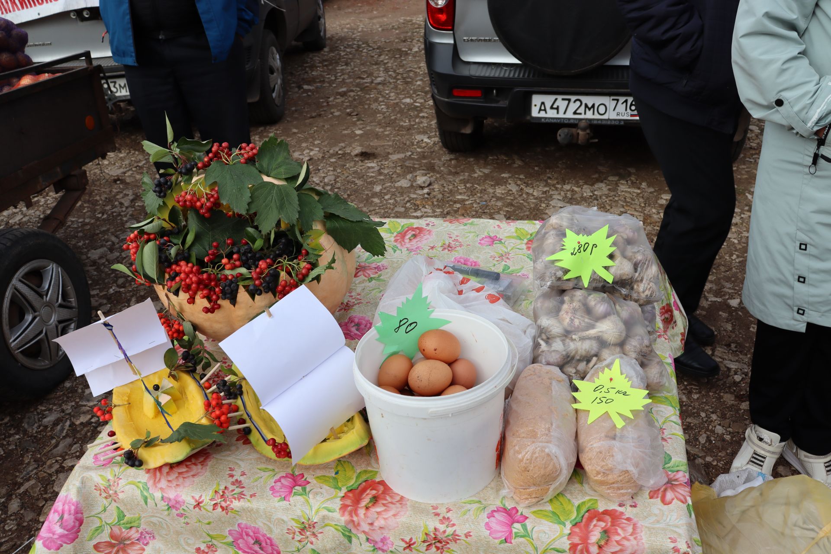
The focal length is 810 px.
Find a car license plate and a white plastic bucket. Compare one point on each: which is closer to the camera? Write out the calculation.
Car license plate: at (582, 107), depth ≈ 312.5 cm
White plastic bucket: at (439, 423), depth ≈ 110.6 cm
Depths: 110.6 < 312.5
Closer: white plastic bucket
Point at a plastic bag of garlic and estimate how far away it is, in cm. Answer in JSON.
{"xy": [624, 254], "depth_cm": 145.5}
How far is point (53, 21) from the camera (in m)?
3.62
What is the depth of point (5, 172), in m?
2.26
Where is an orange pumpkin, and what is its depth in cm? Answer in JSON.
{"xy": [251, 308], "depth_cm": 134.7}
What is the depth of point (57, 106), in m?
2.46
